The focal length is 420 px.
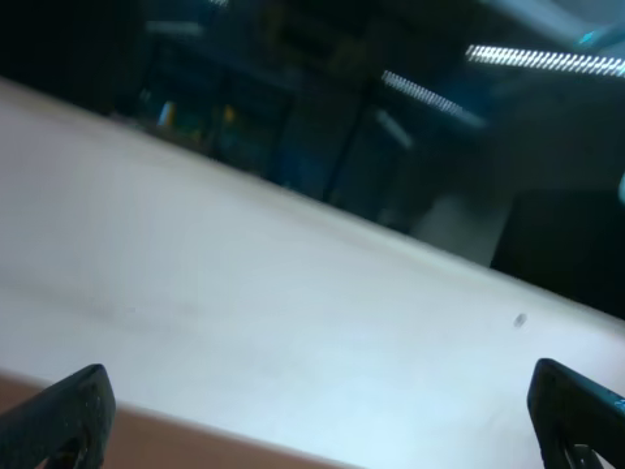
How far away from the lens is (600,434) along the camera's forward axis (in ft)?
0.240

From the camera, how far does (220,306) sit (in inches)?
25.79

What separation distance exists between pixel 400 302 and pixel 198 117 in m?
0.427

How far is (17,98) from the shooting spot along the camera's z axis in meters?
0.587

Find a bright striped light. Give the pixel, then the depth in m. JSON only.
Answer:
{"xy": [564, 59], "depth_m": 0.661}

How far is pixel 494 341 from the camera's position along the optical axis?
0.729 m

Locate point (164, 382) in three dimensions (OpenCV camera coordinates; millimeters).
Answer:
(-227, 227, 653)

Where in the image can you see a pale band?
(231,287)

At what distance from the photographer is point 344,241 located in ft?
2.210

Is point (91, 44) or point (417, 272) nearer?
point (91, 44)

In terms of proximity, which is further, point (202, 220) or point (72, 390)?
point (202, 220)

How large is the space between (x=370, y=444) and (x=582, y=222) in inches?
20.86

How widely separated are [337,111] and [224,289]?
0.321m

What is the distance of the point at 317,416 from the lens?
694 millimetres

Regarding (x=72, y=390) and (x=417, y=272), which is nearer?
(x=72, y=390)

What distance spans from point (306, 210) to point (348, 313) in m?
0.180

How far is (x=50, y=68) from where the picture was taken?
58.0cm

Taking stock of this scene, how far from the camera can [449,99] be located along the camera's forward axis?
652 millimetres

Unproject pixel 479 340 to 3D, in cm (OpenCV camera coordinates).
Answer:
(29.1, 18.5, 72.5)
